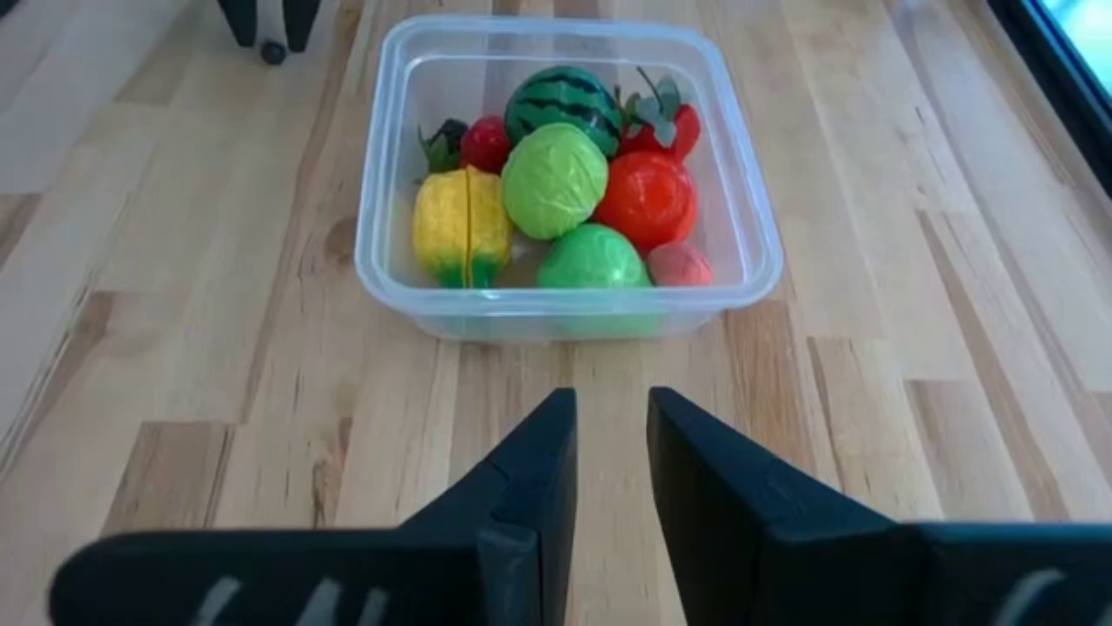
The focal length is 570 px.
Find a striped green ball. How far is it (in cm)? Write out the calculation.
Position in the image: (565, 101)
Opposite edges: (507, 101), (623, 114)
Apparent span = √((623 − 507)² + (114 − 101)²) = 117 px
Physical span ≈ 5.9 cm
Depth = focal length × physical span ÷ apparent span = 570 × 5.9 ÷ 117 = 28.7 cm
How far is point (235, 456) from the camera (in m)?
0.24
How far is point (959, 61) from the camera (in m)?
0.44
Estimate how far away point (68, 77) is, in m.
0.34
